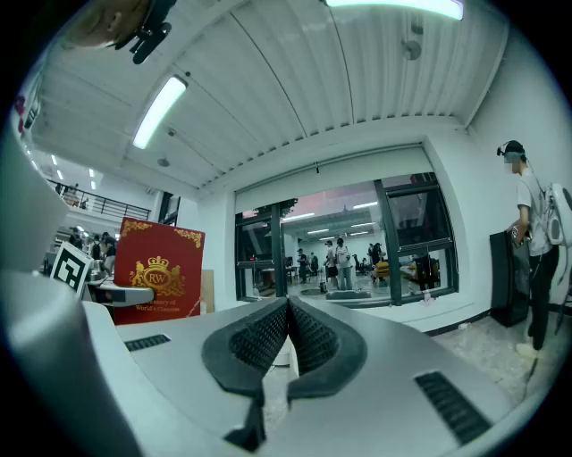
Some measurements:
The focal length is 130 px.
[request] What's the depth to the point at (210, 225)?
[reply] 2.765m
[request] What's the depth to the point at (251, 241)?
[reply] 2.634m
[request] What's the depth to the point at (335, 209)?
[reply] 2.258m
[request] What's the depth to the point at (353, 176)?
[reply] 1.876m
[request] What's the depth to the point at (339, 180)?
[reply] 1.961m
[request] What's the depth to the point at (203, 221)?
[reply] 2.923m
